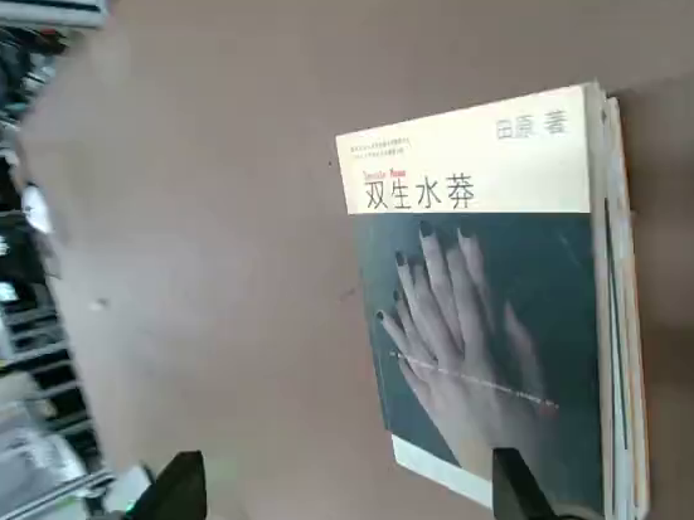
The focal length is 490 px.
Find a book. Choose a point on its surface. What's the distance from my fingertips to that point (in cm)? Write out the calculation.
Where the fingertips would meet: pixel (352, 451), depth ≈ 15.6 cm
Book: pixel (488, 209), depth ≈ 23.6 cm
Forward = object depth - fingertip depth = 23.6 - 15.6 = 8.0 cm
Right of the fingertips ≈ 6.1 cm
Down from the fingertips ≈ -8.9 cm
Total distance = sqrt(forward^2 + right^2 + down^2) = sqrt(8.0^2 + 6.1^2 + (-8.9)^2) = 13.4 cm
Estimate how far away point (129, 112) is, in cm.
73.2
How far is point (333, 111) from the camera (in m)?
0.392
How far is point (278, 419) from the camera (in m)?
0.610
